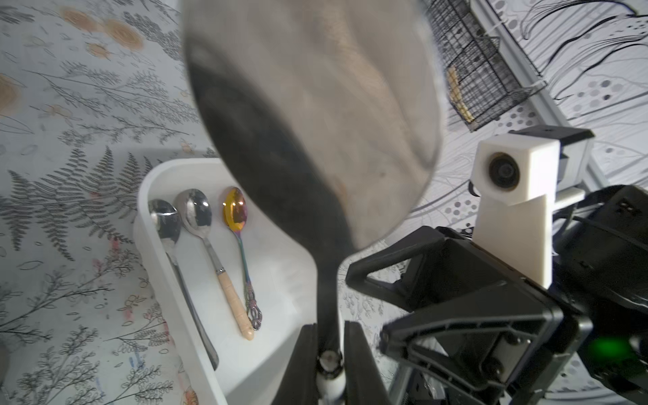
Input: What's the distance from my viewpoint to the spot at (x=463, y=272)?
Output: Roughly 15.5cm from the viewpoint.
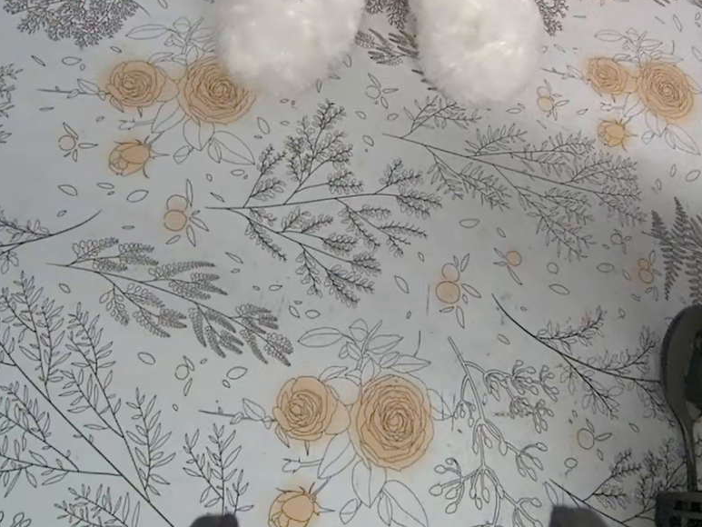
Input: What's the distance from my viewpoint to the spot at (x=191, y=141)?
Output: Roughly 31.1cm from the viewpoint.
